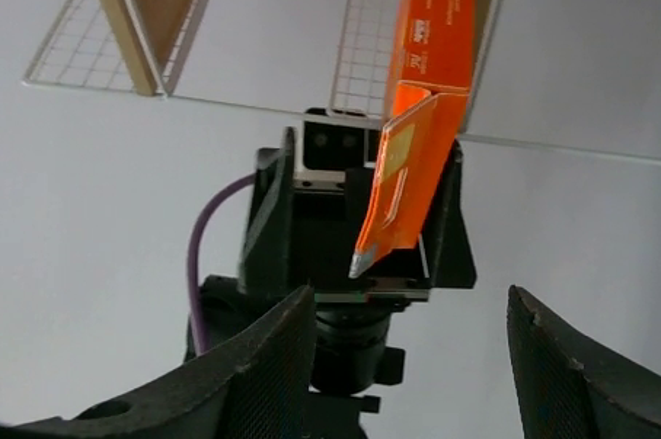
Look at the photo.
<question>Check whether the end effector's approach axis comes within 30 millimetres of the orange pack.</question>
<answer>yes</answer>
